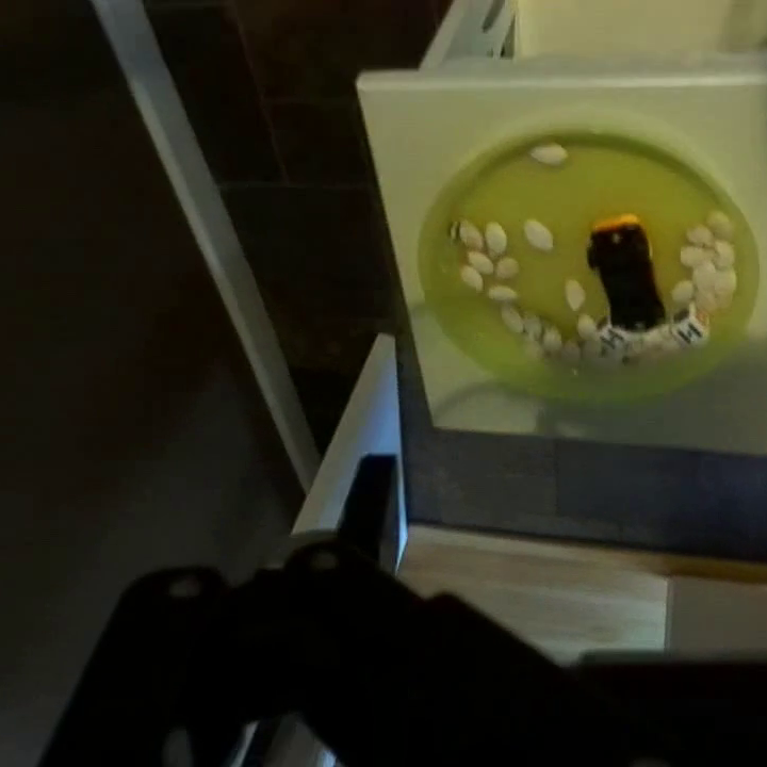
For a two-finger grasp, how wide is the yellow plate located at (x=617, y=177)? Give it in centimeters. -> approximately 18.7 cm
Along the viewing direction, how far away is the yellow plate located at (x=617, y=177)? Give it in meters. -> approximately 0.396 m
